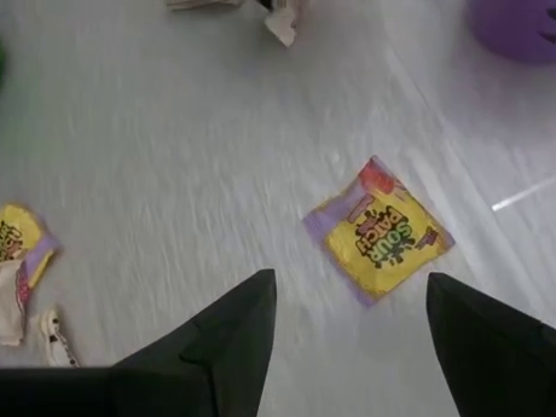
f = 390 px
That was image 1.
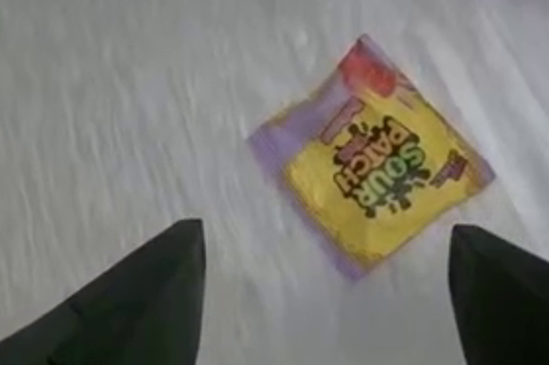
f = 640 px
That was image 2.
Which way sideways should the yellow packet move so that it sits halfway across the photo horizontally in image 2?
left

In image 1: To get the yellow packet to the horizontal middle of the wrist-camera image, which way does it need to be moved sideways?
left

